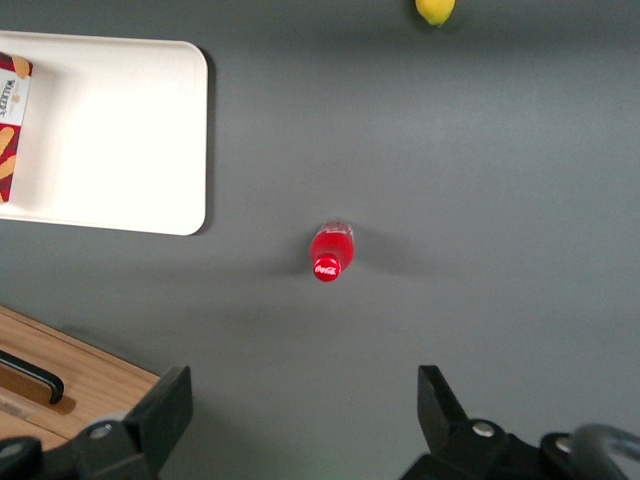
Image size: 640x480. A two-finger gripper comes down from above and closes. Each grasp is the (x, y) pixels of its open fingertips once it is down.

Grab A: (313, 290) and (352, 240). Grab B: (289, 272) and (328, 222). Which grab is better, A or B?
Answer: A

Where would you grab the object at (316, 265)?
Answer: [[305, 248], [352, 258]]

